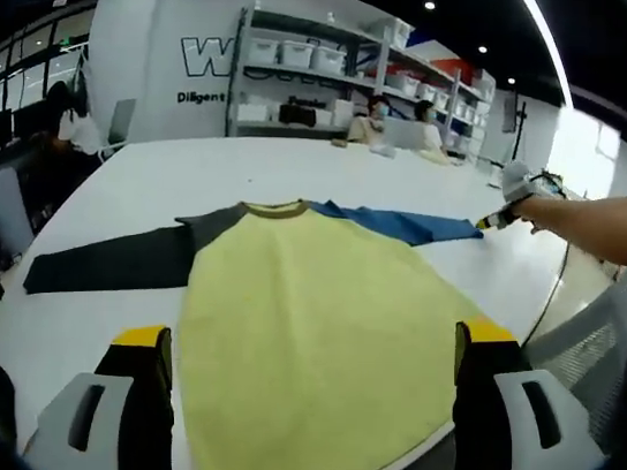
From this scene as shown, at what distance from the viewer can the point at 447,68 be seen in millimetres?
3259

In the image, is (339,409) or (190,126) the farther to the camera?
(190,126)

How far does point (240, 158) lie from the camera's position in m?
0.730

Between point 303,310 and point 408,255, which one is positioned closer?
point 303,310

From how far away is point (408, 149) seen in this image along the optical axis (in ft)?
5.109

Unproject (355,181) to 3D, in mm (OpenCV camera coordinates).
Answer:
(119, -151, 676)

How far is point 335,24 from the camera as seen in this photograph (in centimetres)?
173.8

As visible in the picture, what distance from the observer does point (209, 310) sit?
23.0 centimetres

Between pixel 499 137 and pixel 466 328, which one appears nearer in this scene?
pixel 466 328

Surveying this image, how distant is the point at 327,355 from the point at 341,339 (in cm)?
2.5

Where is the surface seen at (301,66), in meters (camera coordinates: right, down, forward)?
(-0.113, -1.528, 1.848)

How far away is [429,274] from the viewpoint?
341 millimetres

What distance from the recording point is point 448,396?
172mm

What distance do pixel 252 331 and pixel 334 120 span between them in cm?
250.7

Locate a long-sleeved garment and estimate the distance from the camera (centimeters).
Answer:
(309, 312), 25.6 centimeters

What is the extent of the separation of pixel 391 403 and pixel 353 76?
3185 millimetres

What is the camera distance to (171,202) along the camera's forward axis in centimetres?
41.9

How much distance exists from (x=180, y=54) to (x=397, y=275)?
2.774m
